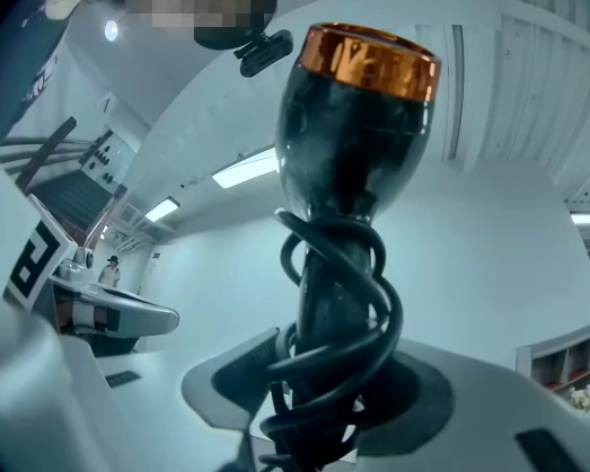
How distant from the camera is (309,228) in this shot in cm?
9.3

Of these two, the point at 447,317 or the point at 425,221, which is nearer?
the point at 447,317

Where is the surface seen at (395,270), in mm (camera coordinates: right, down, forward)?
(617, 214, 926)

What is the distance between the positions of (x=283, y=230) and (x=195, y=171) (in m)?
1.386

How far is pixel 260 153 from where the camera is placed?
1.202 metres

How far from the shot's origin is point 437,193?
1025 mm

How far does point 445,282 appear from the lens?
732mm

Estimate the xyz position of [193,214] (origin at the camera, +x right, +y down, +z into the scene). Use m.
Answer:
(-1.791, -0.386, 2.844)

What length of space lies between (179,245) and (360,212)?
3.237 m

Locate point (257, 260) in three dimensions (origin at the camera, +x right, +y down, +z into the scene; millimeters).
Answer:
(-348, 228, 1576)

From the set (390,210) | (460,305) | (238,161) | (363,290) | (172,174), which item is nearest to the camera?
(363,290)

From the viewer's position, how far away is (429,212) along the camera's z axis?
0.989 meters

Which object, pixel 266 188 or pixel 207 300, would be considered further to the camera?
pixel 266 188

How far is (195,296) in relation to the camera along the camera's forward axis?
1.792 metres

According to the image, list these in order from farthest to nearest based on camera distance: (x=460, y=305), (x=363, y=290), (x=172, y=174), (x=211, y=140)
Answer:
(x=172, y=174) → (x=211, y=140) → (x=460, y=305) → (x=363, y=290)

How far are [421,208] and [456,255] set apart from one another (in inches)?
16.58

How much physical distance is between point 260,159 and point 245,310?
4.007 feet

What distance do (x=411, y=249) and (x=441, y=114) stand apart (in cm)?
114.4

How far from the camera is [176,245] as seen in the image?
8.954ft

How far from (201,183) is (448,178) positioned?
269.4cm

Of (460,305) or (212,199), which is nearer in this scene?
(460,305)

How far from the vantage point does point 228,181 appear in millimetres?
1503

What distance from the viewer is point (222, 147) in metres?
1.606
